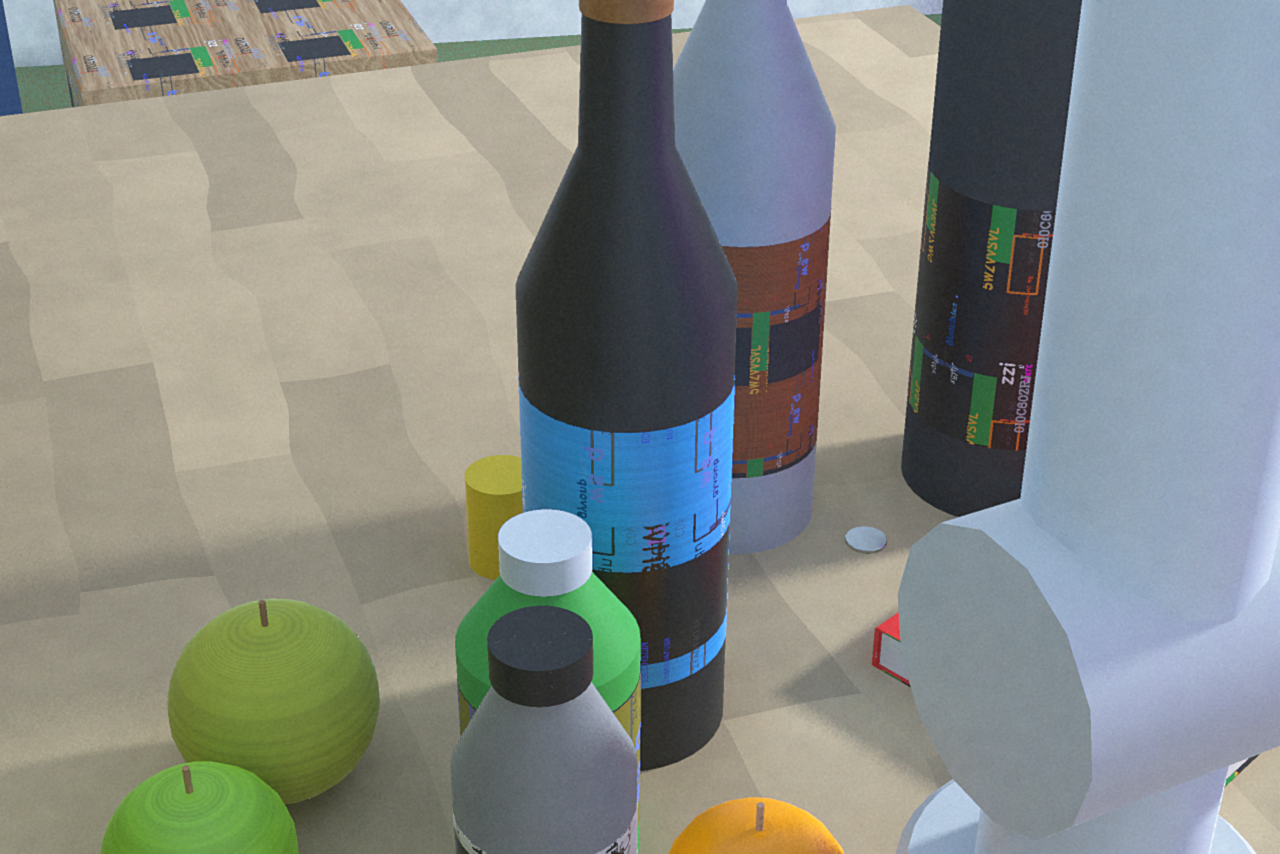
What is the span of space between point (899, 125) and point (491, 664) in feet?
2.585

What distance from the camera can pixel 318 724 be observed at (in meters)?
0.660

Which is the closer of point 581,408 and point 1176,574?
point 1176,574

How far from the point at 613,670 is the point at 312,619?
0.129 m

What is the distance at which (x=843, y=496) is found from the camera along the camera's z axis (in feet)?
2.857

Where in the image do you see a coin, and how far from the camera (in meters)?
[866,540], 0.837 meters

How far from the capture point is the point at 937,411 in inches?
33.07

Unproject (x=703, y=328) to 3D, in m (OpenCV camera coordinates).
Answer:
(0.021, -0.032, 0.623)

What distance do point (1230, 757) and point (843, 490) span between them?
0.347 metres

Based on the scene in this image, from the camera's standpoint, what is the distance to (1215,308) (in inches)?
18.49

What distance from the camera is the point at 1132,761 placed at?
0.515 m

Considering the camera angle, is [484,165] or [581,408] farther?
[484,165]

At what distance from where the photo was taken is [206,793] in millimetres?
615

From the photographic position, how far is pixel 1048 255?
0.780 metres

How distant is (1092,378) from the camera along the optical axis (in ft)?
1.623

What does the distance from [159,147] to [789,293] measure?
0.586 metres

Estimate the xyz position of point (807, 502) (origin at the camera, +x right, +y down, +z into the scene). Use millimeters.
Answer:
(75, 34, 842)

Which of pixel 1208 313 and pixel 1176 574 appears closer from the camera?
pixel 1208 313
